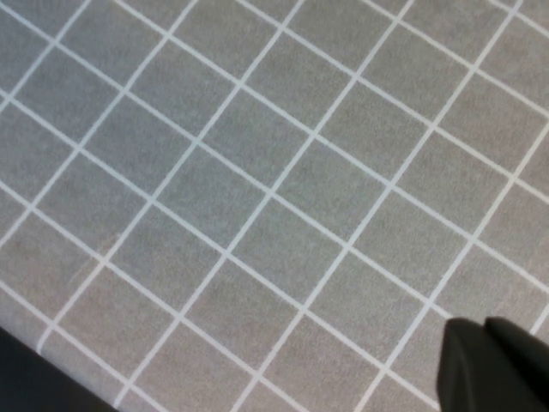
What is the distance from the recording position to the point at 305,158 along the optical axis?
0.917 ft

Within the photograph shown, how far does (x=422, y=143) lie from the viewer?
280mm

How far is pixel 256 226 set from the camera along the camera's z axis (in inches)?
10.77

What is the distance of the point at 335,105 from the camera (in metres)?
0.284

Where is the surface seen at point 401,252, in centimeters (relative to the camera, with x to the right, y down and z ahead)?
(6.6, 1.8, 27.0)

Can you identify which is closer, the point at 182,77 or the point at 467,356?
the point at 467,356

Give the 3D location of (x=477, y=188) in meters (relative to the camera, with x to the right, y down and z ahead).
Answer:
(0.107, -0.015, 0.276)

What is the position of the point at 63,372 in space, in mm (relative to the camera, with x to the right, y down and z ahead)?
(-104, 77, 261)

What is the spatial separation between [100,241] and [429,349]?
0.580 ft

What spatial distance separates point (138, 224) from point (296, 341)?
10.2 centimetres

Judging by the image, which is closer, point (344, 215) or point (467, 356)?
point (467, 356)

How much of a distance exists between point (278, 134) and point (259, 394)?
0.135 metres

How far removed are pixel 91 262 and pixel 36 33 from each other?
13.3 cm

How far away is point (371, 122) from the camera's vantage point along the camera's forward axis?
283 mm

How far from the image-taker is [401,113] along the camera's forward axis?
0.283 metres

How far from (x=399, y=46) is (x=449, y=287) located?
0.436 ft

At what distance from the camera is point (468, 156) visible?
0.915ft

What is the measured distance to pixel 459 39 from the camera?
0.948ft

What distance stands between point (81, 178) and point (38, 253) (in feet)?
0.147

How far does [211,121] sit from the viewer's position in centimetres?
28.3
